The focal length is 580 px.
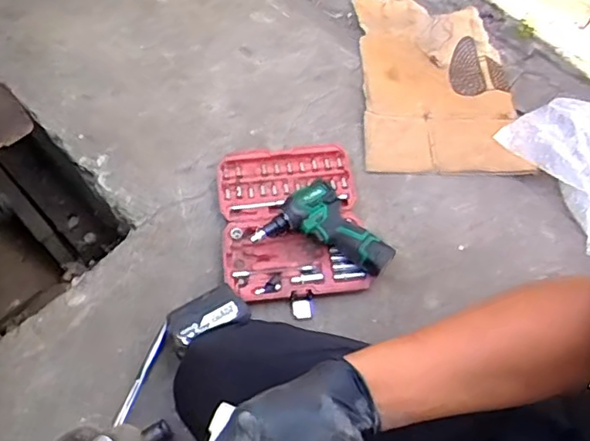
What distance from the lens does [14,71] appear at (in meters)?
1.253

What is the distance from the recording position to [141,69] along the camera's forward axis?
50.86 inches

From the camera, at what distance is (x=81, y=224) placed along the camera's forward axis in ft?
4.691

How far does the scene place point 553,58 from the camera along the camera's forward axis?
1298 mm

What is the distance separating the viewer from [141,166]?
44.81 inches

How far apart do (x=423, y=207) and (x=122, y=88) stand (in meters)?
0.696

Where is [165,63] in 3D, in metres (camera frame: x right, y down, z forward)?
(-0.293, -0.356, 1.309)

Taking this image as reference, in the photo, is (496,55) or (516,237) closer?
(516,237)

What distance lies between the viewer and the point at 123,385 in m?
0.910

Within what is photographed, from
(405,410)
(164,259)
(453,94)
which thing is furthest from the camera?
(453,94)

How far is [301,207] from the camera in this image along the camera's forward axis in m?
0.983

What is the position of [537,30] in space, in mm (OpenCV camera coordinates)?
(541, -426, 1292)

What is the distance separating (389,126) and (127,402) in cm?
72.7

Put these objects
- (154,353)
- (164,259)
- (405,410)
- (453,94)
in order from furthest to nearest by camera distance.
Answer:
(453,94), (164,259), (154,353), (405,410)

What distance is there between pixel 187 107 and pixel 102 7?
0.398 meters

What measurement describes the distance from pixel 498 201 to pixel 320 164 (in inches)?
13.86

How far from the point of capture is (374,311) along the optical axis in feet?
3.276

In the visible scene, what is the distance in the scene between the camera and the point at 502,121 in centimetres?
122.6

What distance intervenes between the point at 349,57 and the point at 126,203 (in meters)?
0.611

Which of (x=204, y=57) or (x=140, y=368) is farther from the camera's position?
(x=204, y=57)

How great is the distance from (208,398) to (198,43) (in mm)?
907

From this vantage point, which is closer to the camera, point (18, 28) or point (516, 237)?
point (516, 237)

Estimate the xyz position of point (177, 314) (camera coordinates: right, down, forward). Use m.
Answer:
(-0.178, 0.143, 0.872)
